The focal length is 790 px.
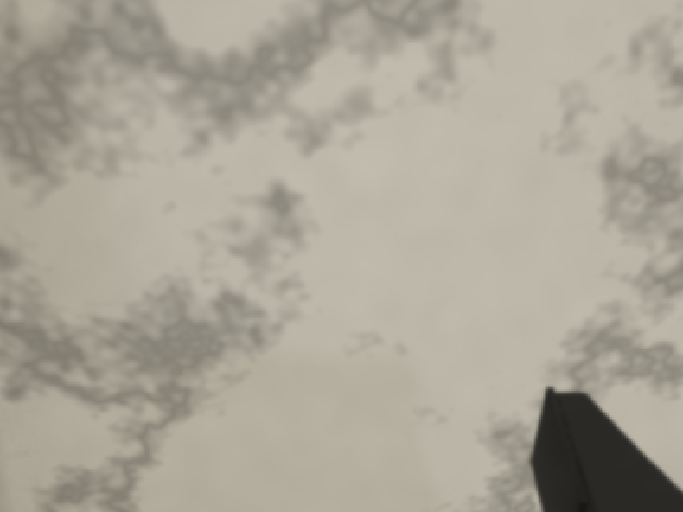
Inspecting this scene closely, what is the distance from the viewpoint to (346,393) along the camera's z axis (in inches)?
6.90

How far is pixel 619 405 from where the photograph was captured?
184 millimetres

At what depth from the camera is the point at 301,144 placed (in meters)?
0.141

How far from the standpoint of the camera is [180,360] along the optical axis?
16.7cm

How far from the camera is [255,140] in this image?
140mm

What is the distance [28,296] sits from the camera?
6.10 inches

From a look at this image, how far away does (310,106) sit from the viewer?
0.137 meters

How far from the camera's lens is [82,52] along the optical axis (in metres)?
0.129

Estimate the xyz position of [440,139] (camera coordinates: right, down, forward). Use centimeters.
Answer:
(1.8, -2.0, 14.2)

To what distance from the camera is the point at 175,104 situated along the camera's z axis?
135mm

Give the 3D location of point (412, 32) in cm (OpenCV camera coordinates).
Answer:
(1.2, -3.6, 13.1)
